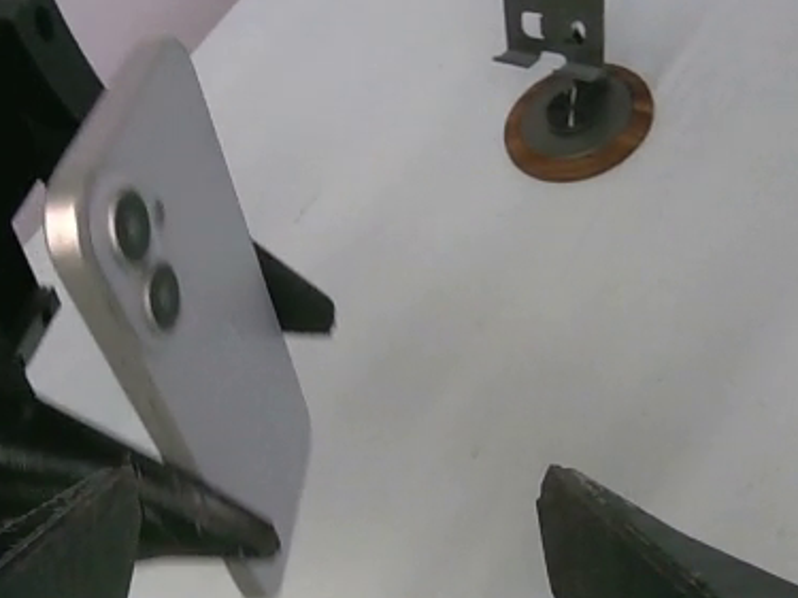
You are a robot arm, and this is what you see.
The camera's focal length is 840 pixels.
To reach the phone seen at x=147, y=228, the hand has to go left.
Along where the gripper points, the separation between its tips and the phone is 2.0 inches.
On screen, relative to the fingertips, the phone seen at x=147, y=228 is higher.
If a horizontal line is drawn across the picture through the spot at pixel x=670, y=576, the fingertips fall above it.
